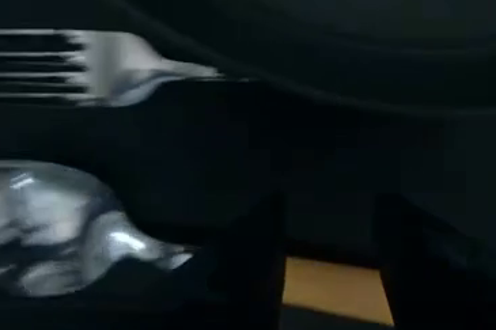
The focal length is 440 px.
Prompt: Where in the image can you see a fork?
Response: 63,67

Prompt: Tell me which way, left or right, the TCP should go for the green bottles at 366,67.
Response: The camera can't see the green bottles from here.

